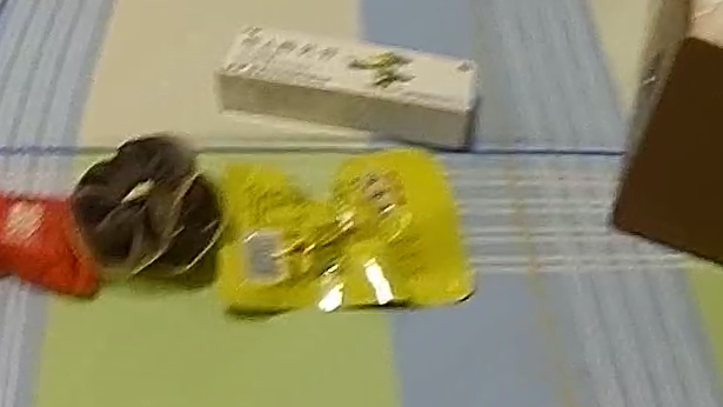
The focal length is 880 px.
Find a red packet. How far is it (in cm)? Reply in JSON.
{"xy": [21, 240], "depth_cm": 34.9}
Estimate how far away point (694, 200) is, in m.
0.390
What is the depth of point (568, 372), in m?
0.370
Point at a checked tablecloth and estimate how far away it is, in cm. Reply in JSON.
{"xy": [245, 402], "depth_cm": 34.3}
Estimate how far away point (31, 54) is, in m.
0.446
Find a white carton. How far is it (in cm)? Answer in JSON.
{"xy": [347, 87], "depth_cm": 42.1}
